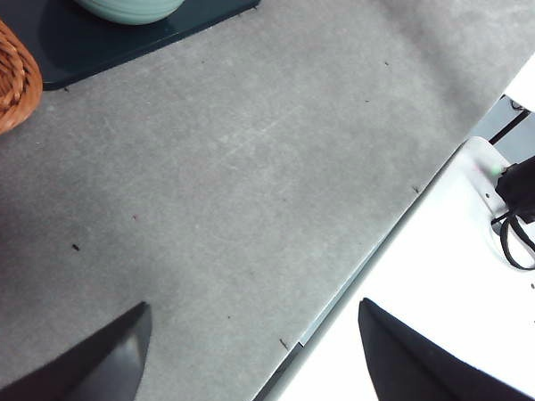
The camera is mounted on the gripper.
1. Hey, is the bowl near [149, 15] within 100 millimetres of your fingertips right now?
No.
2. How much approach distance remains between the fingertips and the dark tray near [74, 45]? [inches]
~9.1 inches.
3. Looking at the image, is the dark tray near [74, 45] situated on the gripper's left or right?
Left.
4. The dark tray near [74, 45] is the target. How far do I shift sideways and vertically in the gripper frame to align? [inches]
5.5 inches to the left, 3.3 inches up.
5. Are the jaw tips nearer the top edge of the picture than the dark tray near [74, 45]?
No.
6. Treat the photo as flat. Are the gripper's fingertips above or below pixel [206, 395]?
Above.
